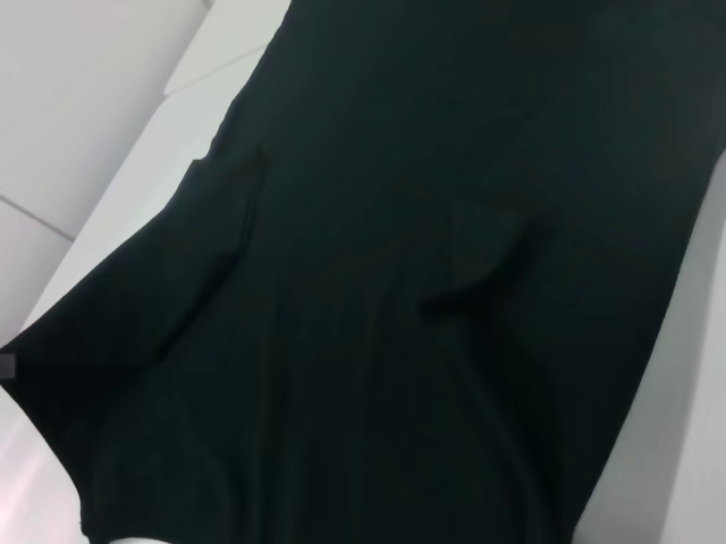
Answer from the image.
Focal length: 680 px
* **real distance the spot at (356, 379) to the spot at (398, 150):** 15.7 cm
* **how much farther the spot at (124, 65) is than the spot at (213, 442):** 54.5 cm
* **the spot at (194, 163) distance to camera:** 62.4 cm
